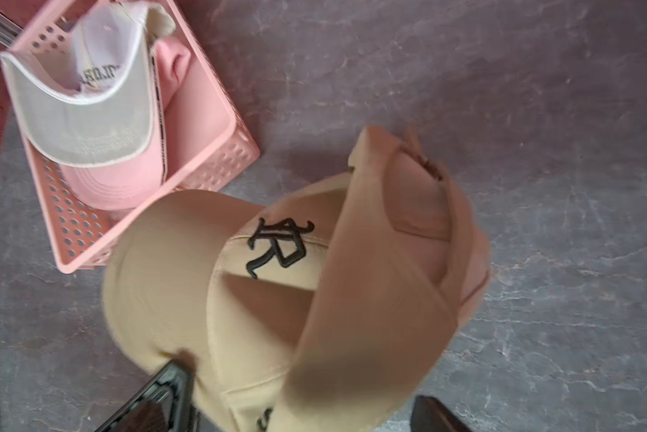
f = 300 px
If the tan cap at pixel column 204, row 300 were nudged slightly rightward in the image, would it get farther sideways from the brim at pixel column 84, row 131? Yes.
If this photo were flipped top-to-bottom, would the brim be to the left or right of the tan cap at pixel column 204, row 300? Left.
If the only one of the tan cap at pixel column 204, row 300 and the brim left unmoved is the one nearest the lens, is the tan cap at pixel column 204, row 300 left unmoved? Yes.
